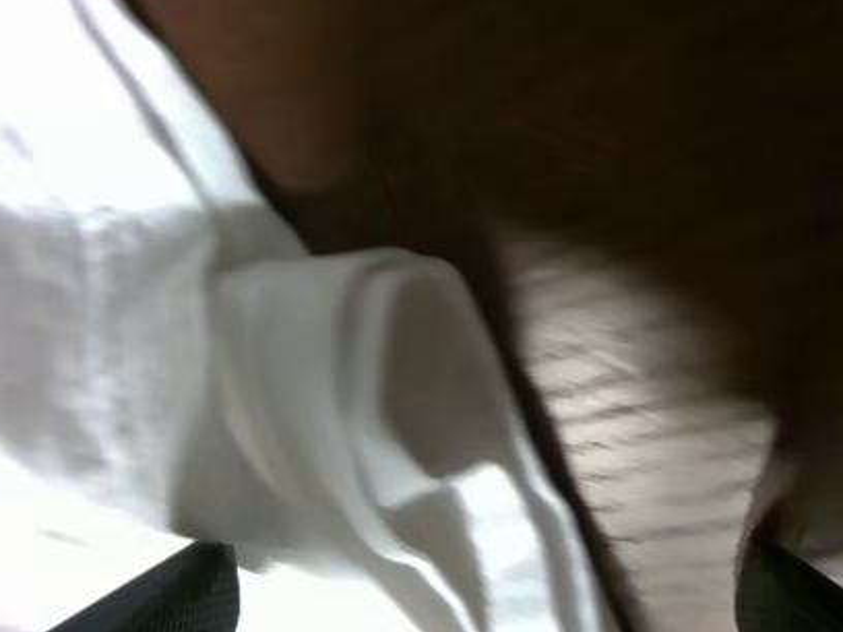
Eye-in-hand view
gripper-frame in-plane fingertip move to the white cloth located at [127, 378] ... 60 millimeters to the left and 20 millimeters up.
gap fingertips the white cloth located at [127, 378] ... 69 millimeters.
